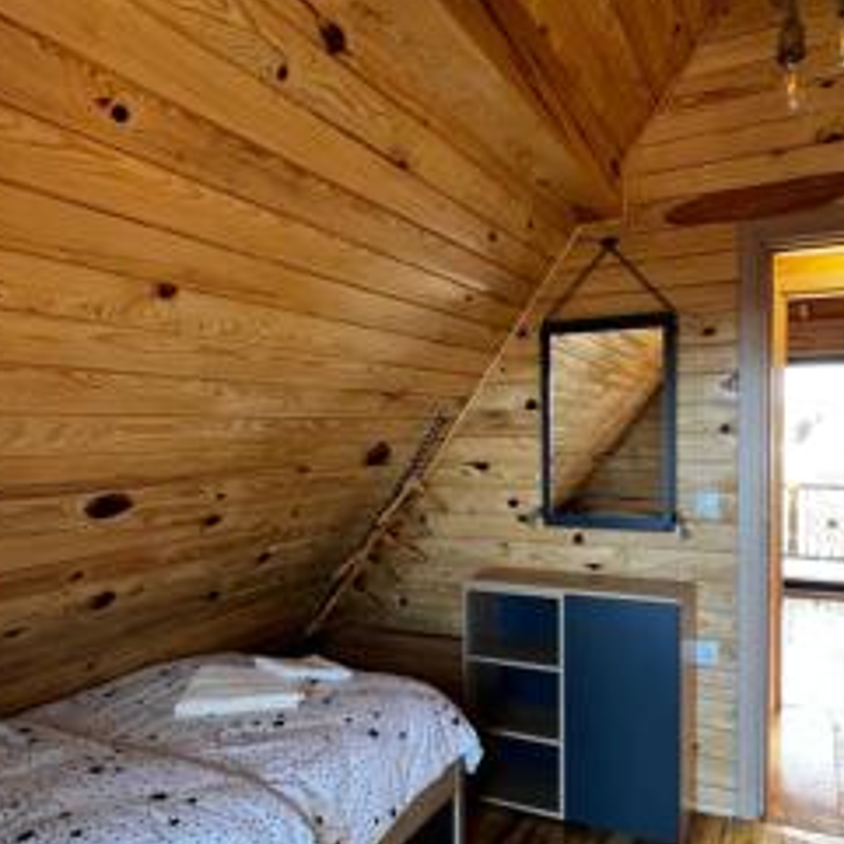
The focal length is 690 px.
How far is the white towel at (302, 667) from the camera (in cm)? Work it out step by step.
Opposite edges: (258, 669), (349, 669)
Real span ≈ 28.5 cm
Span in the image = 349 − 258 = 91 px
Distance from the camera = focal length × real span ÷ span in the image = 690 × 28.5 ÷ 91 = 216.1 cm
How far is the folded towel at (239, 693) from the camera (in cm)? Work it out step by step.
Opposite edges: (178, 696), (305, 692)
Real span ≈ 35.4 cm
Span in the image = √((305 − 178)² + (696 − 692)²) = 127 px
Distance from the camera = focal length × real span ÷ span in the image = 690 × 35.4 ÷ 127 = 192.3 cm
